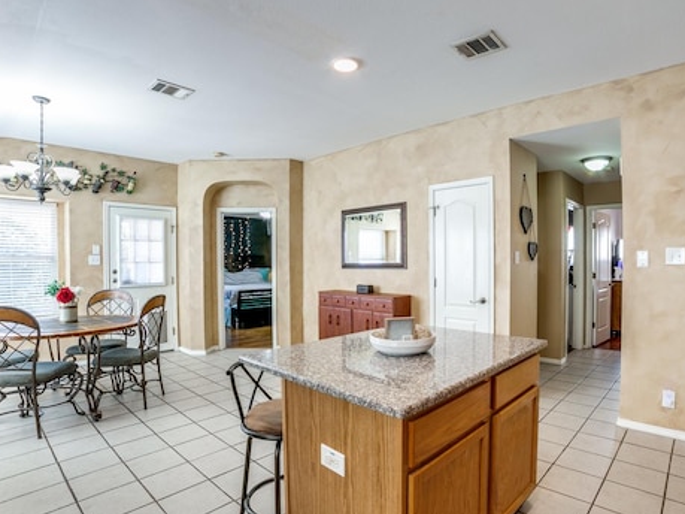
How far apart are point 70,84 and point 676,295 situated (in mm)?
4781

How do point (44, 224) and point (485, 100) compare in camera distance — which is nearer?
point (485, 100)

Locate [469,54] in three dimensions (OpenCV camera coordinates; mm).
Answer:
(862, -1353, 2701)

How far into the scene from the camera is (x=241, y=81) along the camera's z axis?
3.28 metres

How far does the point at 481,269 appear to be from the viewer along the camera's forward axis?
380cm

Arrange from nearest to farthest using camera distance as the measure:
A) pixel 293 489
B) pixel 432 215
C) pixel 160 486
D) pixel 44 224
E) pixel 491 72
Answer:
pixel 293 489 → pixel 160 486 → pixel 491 72 → pixel 432 215 → pixel 44 224

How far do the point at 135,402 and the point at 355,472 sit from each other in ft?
10.6

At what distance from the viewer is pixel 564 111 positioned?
3.23 metres

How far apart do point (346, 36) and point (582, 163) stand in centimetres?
316

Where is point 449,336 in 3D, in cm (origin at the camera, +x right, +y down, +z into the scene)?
(62, 45, 224)

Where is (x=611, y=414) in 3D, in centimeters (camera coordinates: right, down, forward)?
(223, 131, 313)

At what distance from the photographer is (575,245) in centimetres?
535

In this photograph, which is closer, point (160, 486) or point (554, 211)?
point (160, 486)

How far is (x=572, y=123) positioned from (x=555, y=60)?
0.68 m

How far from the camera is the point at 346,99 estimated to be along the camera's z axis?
3.58 m

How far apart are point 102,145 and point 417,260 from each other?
3968 mm

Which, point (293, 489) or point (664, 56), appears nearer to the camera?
point (293, 489)

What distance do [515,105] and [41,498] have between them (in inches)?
170

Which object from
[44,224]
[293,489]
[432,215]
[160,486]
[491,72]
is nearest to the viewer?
[293,489]

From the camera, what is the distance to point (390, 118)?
4.03 meters

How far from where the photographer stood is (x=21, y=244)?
5092 mm

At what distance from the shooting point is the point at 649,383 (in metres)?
2.80

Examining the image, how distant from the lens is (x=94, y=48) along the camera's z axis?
2.82 meters
